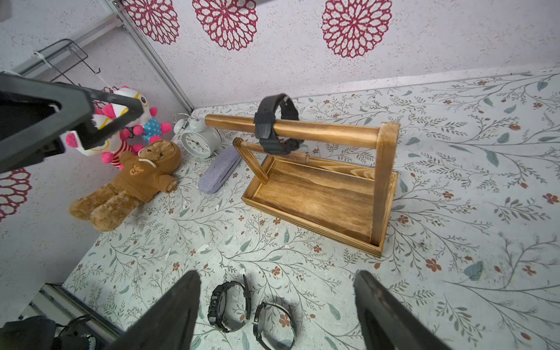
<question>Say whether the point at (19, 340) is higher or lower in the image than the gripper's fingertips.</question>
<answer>lower</answer>
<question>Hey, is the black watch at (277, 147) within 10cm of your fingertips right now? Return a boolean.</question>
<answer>false</answer>
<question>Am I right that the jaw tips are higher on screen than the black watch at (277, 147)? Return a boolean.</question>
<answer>false</answer>
